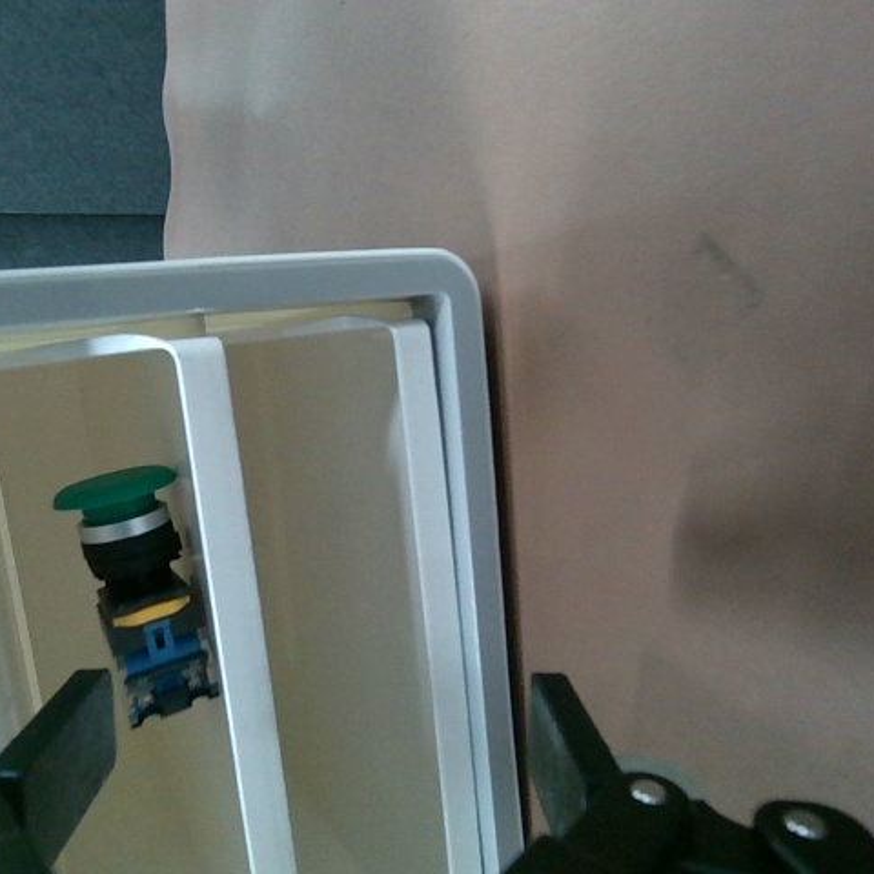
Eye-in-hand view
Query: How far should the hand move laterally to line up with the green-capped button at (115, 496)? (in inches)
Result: Left: 2.7 inches
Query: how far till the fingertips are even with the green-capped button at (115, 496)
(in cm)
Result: Approx. 5.8 centimetres
